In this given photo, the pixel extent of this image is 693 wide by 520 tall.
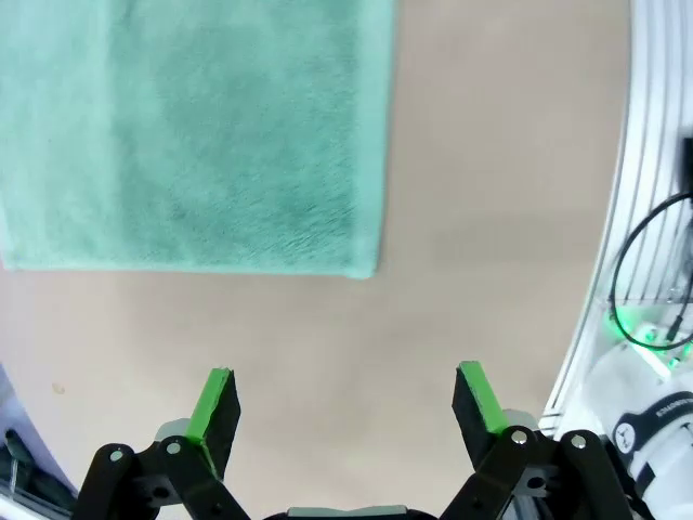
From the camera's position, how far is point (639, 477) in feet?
0.99

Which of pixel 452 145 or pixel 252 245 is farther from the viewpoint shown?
pixel 252 245

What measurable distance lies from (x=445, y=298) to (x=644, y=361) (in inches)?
13.20

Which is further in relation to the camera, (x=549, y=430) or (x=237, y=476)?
(x=549, y=430)

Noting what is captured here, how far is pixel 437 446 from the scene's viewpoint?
32.7cm

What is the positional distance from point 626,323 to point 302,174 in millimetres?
443

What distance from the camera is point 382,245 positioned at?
0.25m

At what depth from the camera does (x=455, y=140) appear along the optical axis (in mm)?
219

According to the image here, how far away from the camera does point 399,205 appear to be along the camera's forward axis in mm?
239

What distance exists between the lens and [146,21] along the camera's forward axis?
0.19m

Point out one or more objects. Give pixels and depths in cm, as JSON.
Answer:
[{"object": "green towel", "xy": [195, 130], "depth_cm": 22.2}]

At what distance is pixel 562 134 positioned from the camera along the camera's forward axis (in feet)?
0.70

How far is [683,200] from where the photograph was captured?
13.83 inches

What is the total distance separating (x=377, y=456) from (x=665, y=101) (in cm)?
49.2

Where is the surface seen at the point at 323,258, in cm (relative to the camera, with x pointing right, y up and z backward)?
(-1.5, 0.5, -25.5)

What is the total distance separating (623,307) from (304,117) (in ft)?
1.46

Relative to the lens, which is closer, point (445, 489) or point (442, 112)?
point (442, 112)

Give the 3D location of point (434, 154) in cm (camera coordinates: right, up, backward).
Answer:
(5.3, 6.7, -22.4)
